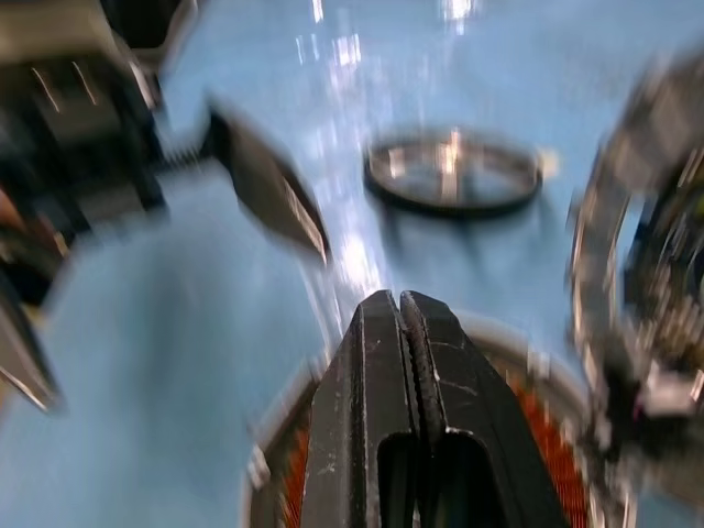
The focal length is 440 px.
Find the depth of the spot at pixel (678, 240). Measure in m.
~0.092 m
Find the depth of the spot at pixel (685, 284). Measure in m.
~0.090 m
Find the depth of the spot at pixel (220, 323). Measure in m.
~0.196 m
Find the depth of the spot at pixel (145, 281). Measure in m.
~0.228 m
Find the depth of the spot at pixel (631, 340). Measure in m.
~0.100 m
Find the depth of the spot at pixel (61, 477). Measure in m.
~0.159 m
